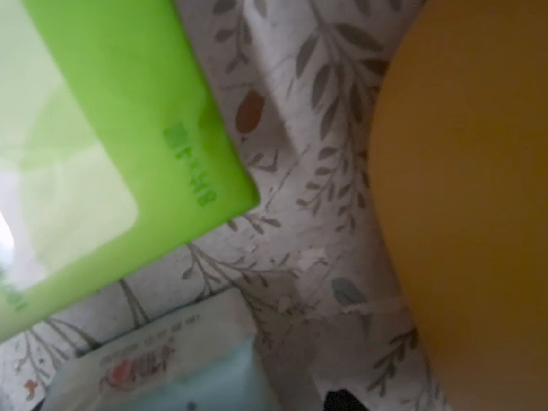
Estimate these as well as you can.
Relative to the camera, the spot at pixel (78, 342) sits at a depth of 3.1 inches.
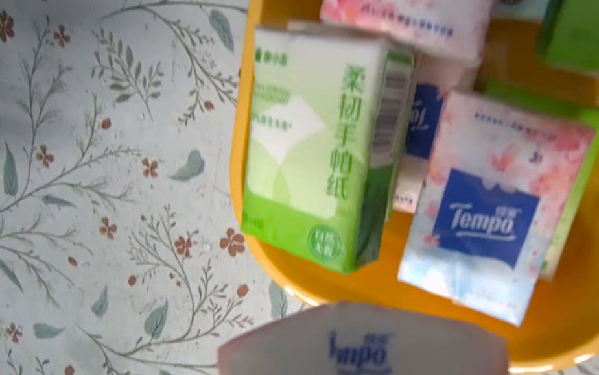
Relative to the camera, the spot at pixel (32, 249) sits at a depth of 13.7 inches.
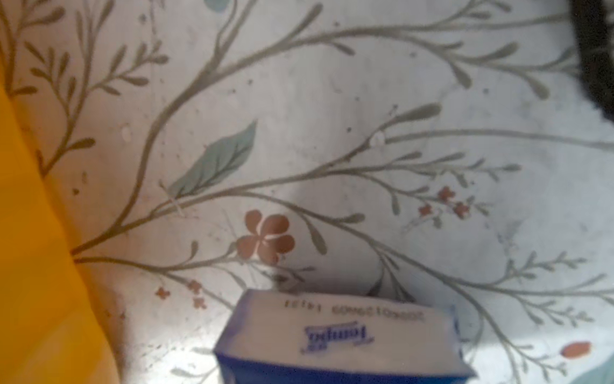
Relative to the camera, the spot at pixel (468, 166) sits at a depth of 3.4 inches.
